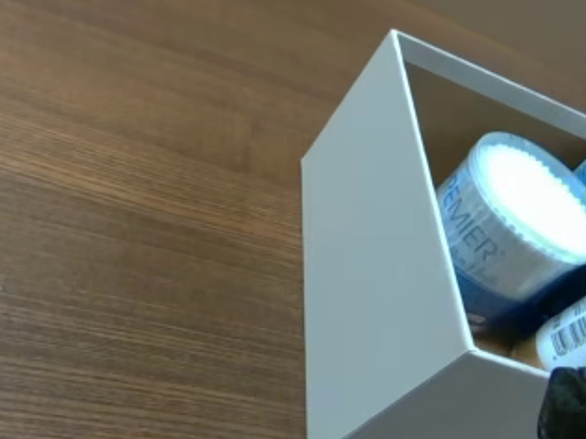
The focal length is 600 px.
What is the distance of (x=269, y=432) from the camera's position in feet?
0.825

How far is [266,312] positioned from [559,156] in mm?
200

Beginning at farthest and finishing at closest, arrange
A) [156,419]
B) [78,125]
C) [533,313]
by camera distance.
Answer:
[533,313] > [78,125] > [156,419]

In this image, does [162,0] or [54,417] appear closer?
[54,417]

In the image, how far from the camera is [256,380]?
0.263 m

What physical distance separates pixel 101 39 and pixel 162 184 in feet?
0.379

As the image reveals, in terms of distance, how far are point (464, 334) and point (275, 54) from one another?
0.295 m

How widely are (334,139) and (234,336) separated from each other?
0.396 ft

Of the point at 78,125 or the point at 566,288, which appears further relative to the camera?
the point at 566,288

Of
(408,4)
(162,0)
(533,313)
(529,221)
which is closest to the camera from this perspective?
(529,221)

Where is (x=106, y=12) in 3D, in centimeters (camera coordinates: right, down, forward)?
(-12.1, -13.5, 37.7)

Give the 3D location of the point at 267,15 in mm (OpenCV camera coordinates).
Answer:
(-20, -160, 464)

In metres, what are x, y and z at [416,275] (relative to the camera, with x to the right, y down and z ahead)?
(0.044, 0.020, 0.222)

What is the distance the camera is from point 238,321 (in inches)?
10.94

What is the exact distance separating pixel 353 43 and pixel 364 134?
22.4cm

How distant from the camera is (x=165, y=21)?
1.313 ft

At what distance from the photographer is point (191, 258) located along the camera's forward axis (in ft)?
0.942

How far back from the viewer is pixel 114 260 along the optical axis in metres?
0.267

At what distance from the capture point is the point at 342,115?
0.330 m

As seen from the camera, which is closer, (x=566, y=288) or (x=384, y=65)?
(x=384, y=65)

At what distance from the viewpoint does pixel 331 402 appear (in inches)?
9.85

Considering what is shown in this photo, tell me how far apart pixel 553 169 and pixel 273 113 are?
16.8 cm

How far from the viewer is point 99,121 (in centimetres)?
31.5
